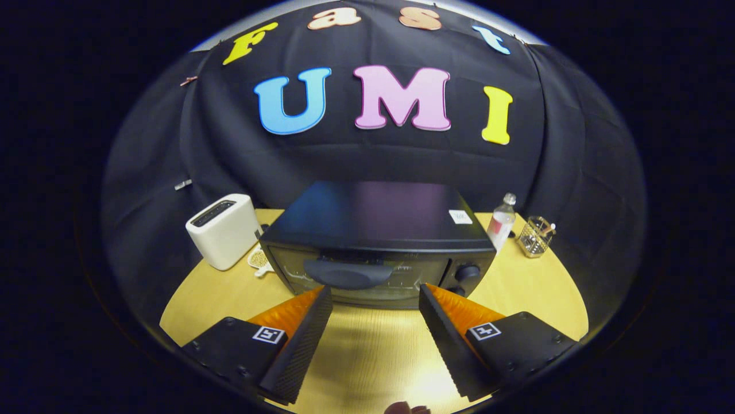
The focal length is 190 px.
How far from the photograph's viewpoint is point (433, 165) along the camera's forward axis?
2.384ft

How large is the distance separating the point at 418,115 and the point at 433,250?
0.640 m

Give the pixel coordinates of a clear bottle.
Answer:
(501,222)

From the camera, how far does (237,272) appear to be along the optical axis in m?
0.388

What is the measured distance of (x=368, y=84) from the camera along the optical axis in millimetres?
549

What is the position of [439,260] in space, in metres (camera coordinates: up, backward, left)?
(-0.064, -0.212, -0.081)

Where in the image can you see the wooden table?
[534, 287]

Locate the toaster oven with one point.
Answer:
[376, 244]

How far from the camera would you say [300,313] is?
0.329 feet

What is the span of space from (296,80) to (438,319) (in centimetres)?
89.2

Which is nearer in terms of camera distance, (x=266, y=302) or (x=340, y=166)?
(x=266, y=302)

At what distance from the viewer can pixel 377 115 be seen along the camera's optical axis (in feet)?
2.046

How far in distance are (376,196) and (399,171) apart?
450 mm

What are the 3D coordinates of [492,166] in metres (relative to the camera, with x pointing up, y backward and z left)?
(0.251, -0.705, -0.550)

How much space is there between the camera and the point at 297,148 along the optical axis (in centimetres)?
69.9

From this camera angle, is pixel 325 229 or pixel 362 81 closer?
pixel 325 229

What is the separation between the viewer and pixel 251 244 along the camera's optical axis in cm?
47.7

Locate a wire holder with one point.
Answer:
[535,236]

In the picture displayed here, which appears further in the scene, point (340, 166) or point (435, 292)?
point (340, 166)

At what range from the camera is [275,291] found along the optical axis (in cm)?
34.4

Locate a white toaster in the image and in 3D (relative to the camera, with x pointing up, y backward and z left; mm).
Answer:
(224, 230), at (-47, -380, 388)

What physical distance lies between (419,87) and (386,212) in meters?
0.630
